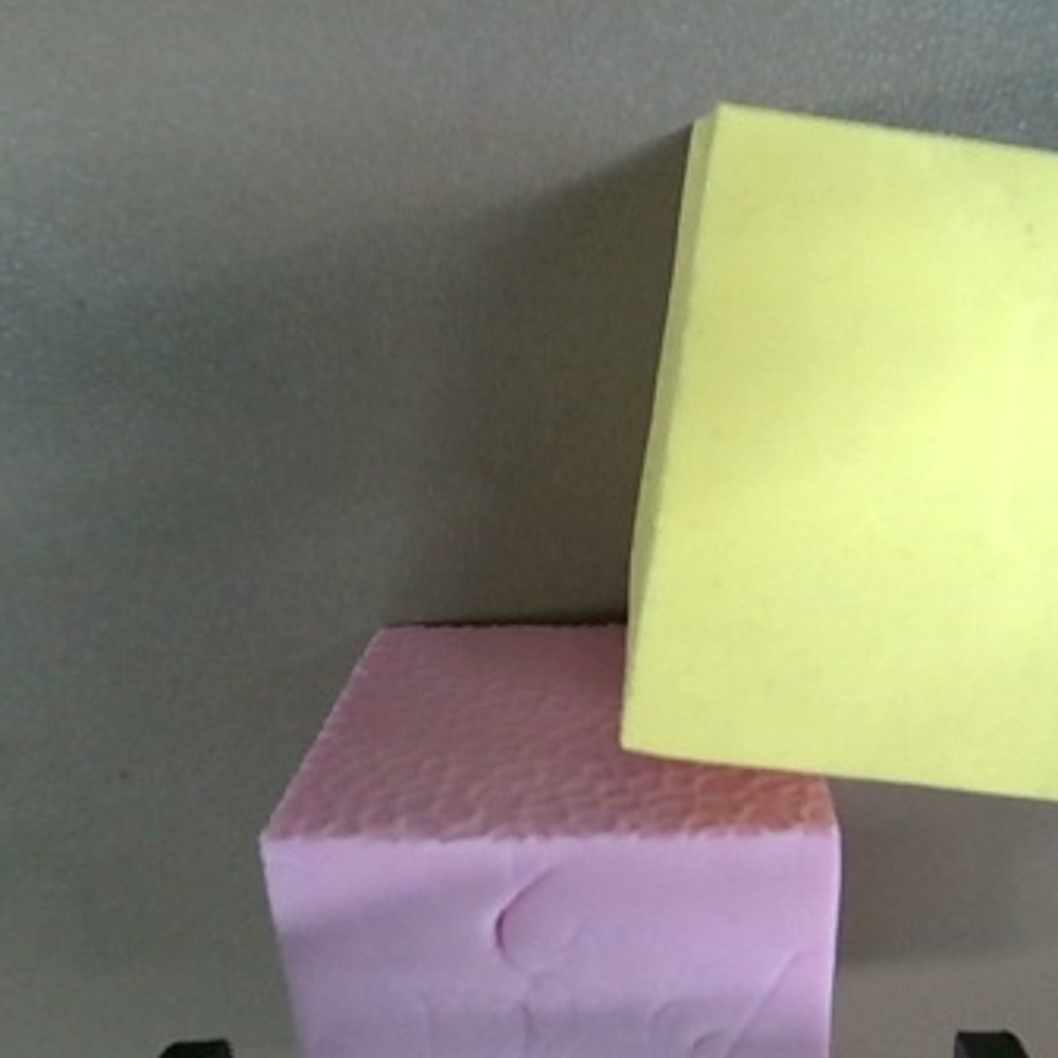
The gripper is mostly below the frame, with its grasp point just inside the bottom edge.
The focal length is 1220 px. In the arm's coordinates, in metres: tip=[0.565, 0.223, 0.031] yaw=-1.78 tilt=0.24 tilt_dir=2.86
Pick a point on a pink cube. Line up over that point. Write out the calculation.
Pink cube: at (563, 1018)
Where the gripper would land: (596, 1056)
Gap right in the picture ≈ -0.001 m
Gap up in the picture ≈ 0.026 m
Picture right, in the arm's axes = (cos(yaw), sin(yaw)) = (cos(-1.78), sin(-1.78)) = (-0.208, -0.978)
Picture up, in the arm's axes = (-sin(yaw), cos(yaw)) = (0.978, -0.208)
Move = gap right × picture right + gap up × picture up = -0.001 × (-0.208, -0.978) + 0.026 × (0.978, -0.208) = (0.026, -0.004) m
Target = tip + move = (0.565, 0.223) + (0.026, -0.004) = (0.591, 0.219) m
Distance to move = √(0.026² + (-0.004)²) = 0.026 m
Lined up to begin with (within 0.02 m)? 0.026 ≥ 0.02, so no
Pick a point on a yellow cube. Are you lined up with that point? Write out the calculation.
Yellow cube: at (1018, 453)
Where the gripper would land: (596, 1056)
Gap right in the picture ≈ 0.042 m
Gap up in the picture ≈ 0.089 m
Picture right, in the arm's axes = (cos(yaw), sin(yaw)) = (cos(-1.78), sin(-1.78)) = (-0.208, -0.978)
Picture up, in the arm's axes = (-sin(yaw), cos(yaw)) = (0.978, -0.208)
Move = gap right × picture right + gap up × picture up = 0.042 × (-0.208, -0.978) + 0.089 × (0.978, -0.208) = (0.078, -0.060) m
Target = tip + move = (0.565, 0.223) + (0.078, -0.060) = (0.643, 0.163) m
Distance to move = √(0.078² + (-0.060)²) = 0.098 m
Lined up (within 0.02 m)? 0.098 ≥ 0.02, so no
